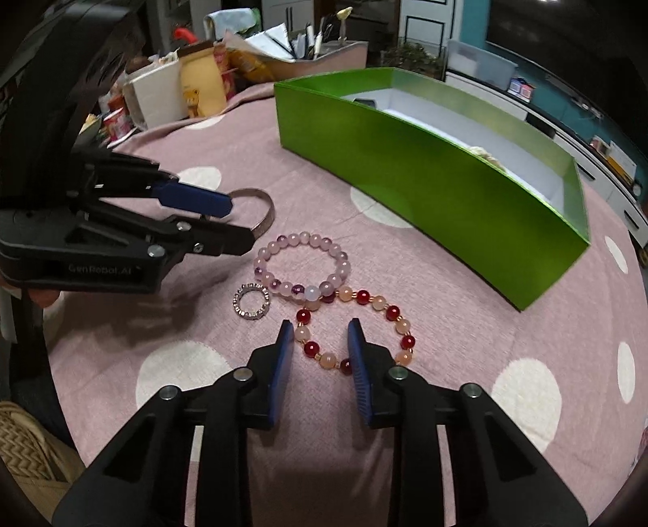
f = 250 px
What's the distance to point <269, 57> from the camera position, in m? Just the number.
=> 0.332
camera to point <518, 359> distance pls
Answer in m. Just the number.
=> 0.111
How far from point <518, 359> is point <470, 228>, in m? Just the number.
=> 0.091
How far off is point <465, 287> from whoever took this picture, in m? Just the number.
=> 0.144
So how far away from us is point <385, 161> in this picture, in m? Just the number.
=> 0.158
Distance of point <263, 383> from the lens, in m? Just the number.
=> 0.075
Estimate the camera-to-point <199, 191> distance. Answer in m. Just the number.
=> 0.148
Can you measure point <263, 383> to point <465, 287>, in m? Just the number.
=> 0.136
